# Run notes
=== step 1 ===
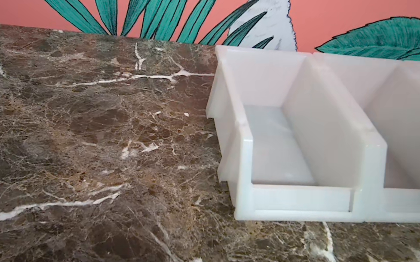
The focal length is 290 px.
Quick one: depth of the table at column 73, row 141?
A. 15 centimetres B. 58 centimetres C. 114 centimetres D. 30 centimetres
D
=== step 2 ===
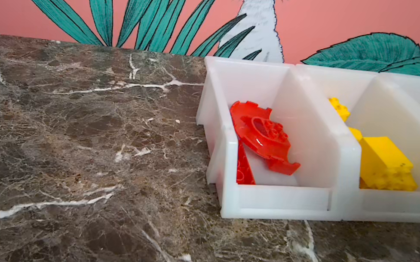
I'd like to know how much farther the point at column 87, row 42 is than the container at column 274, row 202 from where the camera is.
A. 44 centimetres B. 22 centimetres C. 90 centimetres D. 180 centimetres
B
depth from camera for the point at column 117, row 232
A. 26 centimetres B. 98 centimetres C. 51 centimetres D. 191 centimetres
A
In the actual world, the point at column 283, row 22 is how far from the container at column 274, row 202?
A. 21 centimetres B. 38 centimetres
B
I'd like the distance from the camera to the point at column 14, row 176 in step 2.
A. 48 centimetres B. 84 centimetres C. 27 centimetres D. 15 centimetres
C
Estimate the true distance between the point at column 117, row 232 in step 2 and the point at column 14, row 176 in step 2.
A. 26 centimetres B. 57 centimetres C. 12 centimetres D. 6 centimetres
C
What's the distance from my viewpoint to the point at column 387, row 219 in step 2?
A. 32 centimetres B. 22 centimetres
A
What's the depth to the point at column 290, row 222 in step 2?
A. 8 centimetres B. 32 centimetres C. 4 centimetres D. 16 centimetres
B
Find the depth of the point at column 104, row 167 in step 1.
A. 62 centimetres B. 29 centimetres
B
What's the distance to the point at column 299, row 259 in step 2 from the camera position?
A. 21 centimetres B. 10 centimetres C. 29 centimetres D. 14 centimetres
C
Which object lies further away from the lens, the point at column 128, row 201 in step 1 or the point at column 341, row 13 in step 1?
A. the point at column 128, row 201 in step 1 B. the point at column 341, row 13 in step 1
B
